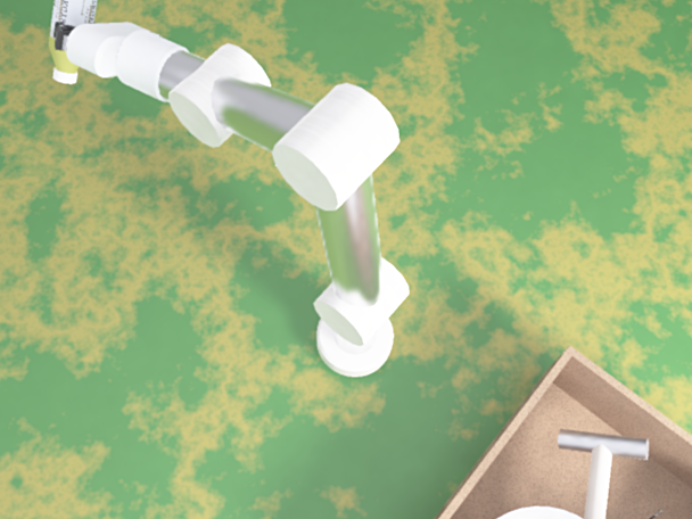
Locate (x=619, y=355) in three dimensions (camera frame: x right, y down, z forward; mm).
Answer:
(409, 144, 1243)

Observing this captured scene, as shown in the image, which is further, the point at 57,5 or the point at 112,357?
the point at 112,357

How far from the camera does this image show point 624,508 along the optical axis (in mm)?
1149

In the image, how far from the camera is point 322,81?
1.423m

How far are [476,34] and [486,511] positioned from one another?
2.705 ft

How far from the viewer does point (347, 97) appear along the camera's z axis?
2.565 feet

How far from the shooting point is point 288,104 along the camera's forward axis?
0.838 metres

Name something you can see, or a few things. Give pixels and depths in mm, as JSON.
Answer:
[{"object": "hammer", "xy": [601, 464], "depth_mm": 1068}, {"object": "bottle", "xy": [73, 14], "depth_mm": 1035}]

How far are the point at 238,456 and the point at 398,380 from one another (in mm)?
256

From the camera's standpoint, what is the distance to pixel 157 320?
1231 millimetres

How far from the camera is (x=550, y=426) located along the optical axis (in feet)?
3.907

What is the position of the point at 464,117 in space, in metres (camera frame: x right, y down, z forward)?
(0.202, -0.241, 1.405)

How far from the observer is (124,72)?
1.005 m

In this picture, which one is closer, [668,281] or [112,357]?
[112,357]

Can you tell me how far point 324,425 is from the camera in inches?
46.40

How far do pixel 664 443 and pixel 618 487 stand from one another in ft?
0.310

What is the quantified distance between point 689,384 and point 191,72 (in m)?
0.841
